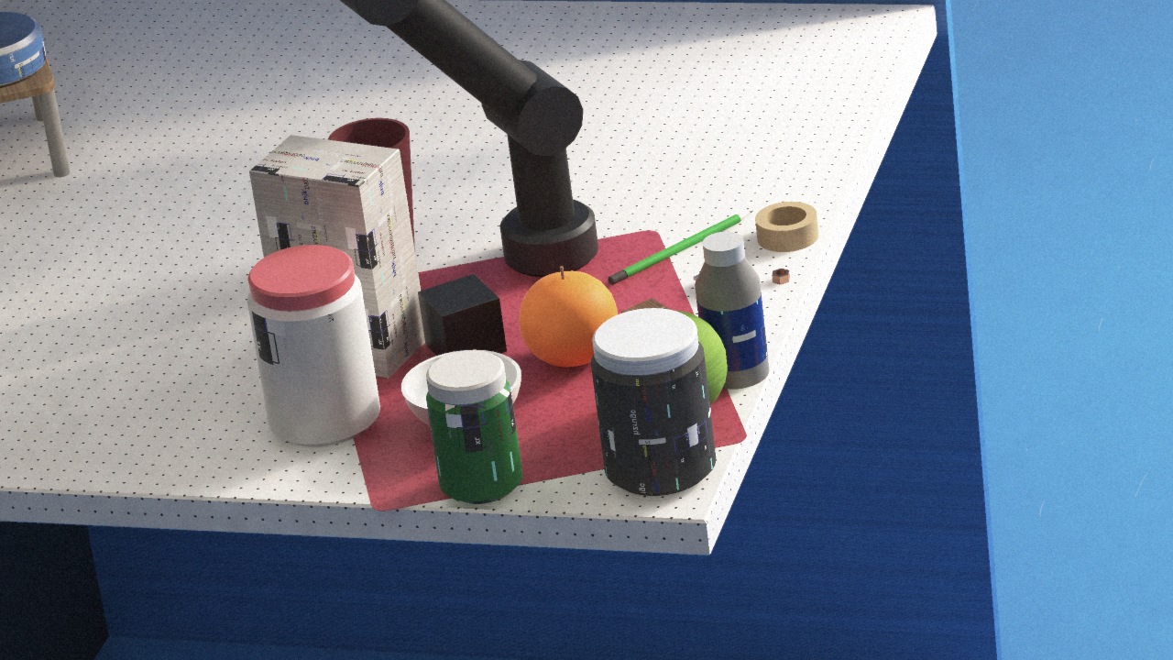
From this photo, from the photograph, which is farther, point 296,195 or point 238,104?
point 238,104

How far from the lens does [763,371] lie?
310.2cm

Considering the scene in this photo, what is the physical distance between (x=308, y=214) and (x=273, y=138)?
1.440 feet

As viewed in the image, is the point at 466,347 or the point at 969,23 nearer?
the point at 466,347

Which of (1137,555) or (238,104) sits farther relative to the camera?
(1137,555)

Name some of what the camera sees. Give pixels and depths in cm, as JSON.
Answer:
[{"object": "jar", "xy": [473, 427], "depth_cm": 295.8}]

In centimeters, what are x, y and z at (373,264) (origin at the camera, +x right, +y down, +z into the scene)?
(-15.8, -4.9, 312.4)

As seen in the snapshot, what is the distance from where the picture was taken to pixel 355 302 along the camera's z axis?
3.055 meters

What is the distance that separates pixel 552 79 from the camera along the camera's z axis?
3233 millimetres

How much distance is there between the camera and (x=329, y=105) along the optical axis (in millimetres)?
3599

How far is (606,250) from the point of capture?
3310 millimetres

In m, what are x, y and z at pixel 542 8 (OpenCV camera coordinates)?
(-0.039, -0.285, 3.724)

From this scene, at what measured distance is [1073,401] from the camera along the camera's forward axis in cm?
442.2

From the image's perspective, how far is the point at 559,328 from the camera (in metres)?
3.113

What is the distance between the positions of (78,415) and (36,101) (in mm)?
531

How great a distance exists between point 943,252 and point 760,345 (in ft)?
2.298

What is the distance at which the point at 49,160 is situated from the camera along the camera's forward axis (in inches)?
140.42

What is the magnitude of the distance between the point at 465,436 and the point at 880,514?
1025mm
